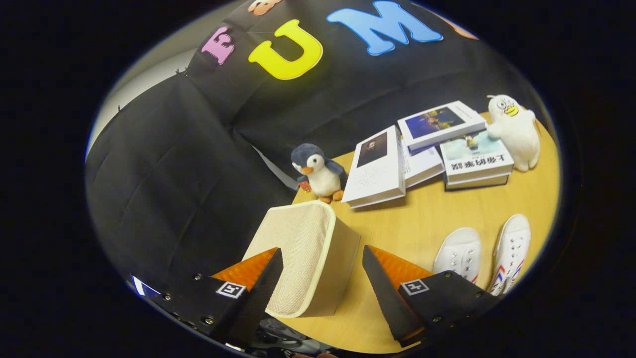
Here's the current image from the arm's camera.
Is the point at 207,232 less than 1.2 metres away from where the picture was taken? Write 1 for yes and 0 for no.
1

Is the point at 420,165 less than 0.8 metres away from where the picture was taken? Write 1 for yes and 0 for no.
1

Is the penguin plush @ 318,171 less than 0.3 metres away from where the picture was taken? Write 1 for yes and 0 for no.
0

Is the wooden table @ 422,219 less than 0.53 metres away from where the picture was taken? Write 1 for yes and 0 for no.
1

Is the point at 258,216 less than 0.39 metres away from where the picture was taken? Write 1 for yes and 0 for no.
0

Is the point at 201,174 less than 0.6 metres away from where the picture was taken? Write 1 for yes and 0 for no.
0

